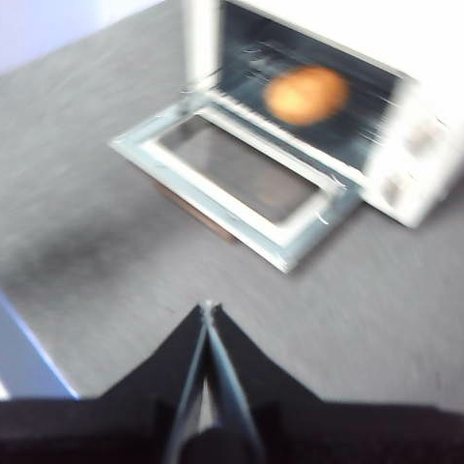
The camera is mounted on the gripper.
How far does the oven at (416, 145) sit from the potato at (306, 95)?
Approx. 138 millimetres.
check: width of the potato < 34 millimetres? True or false?
False.
Find which of the oven and the potato lies farther from the camera.
The potato.
